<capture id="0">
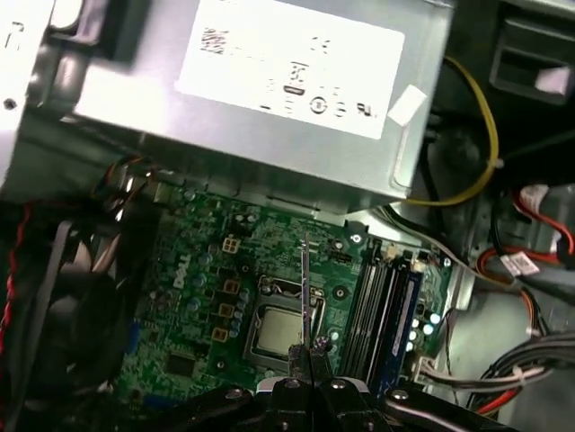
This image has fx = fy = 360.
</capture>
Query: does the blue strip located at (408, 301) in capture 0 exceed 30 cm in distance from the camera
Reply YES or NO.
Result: NO.
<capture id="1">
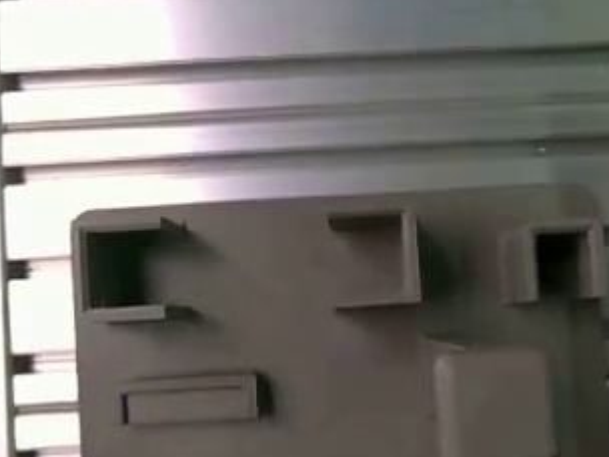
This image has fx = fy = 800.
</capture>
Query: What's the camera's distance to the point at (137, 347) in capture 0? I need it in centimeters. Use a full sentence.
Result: The camera is separated from the point at (137, 347) in capture 0 by 27.0 cm.
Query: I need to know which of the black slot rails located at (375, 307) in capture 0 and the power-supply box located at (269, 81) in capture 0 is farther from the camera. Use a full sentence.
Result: As for the black slot rails located at (375, 307) in capture 0 and the power-supply box located at (269, 81) in capture 0, the farther away is the black slot rails.
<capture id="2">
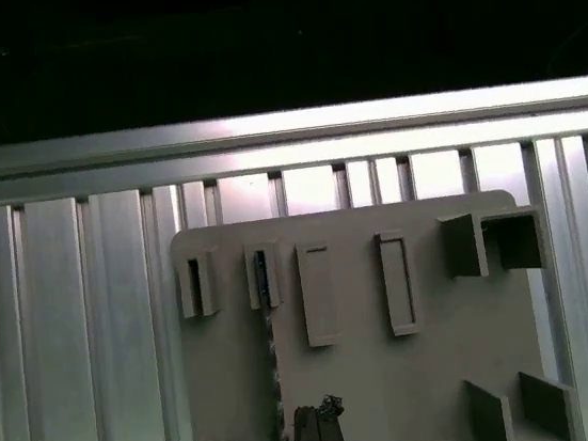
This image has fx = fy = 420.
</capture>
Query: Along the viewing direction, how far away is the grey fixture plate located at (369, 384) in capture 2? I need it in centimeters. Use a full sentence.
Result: As far as I can tell, the grey fixture plate located at (369, 384) in capture 2 is 24.3 cm from the camera.
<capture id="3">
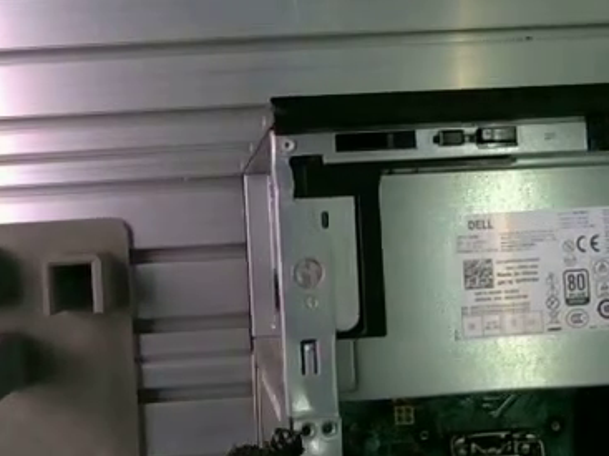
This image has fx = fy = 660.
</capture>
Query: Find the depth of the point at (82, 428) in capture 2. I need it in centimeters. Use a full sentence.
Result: The camera sees the point at (82, 428) in capture 2 at a depth of 23.8 cm.
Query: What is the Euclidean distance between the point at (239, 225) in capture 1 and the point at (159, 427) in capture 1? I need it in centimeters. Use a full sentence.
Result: As the crow flies, the point at (239, 225) in capture 1 to the point at (159, 427) in capture 1 is 8.9 cm.
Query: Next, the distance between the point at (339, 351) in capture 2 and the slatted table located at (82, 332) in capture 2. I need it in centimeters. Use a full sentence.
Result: The real-world distance between the point at (339, 351) in capture 2 and the slatted table located at (82, 332) in capture 2 is approximately 15.2 cm.
